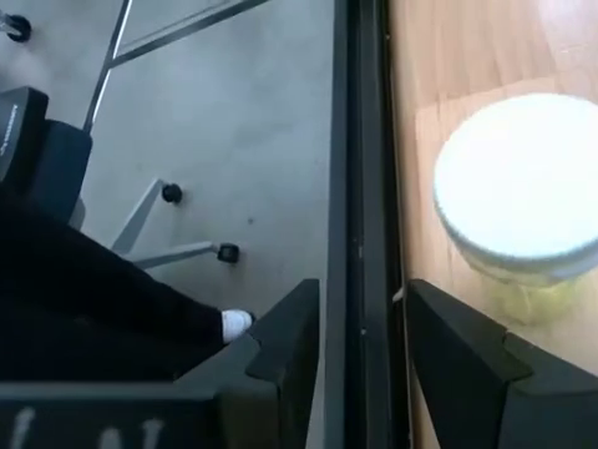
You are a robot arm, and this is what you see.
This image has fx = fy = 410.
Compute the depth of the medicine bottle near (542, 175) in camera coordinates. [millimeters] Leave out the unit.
54
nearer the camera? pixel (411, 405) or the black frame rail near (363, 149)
pixel (411, 405)
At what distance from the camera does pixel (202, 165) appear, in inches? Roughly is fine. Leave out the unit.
58
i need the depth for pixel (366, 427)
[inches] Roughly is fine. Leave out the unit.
4
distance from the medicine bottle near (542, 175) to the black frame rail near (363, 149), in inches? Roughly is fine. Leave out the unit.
4
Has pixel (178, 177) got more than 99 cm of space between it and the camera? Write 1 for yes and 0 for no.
1
